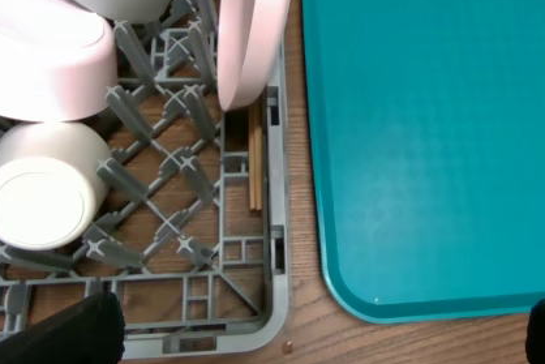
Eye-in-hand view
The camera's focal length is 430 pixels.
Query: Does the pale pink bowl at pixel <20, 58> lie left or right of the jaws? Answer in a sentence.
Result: Measured against the claw, the pale pink bowl at pixel <20, 58> lies left.
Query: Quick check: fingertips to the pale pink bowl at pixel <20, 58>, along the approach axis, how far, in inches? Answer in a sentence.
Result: To be level with the pale pink bowl at pixel <20, 58>, the gripper must still advance 7.6 inches.
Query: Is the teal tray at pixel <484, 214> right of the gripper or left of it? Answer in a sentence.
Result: Relative to the gripper, the teal tray at pixel <484, 214> is on the right.
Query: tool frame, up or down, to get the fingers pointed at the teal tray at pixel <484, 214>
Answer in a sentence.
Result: For pointing at the teal tray at pixel <484, 214>, the required vertical shift in gripper coordinates is down.
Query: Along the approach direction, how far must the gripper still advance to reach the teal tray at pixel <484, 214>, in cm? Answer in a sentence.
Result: Along the tool axis, the teal tray at pixel <484, 214> sits beyond the tool tip by 25.0 centimeters.
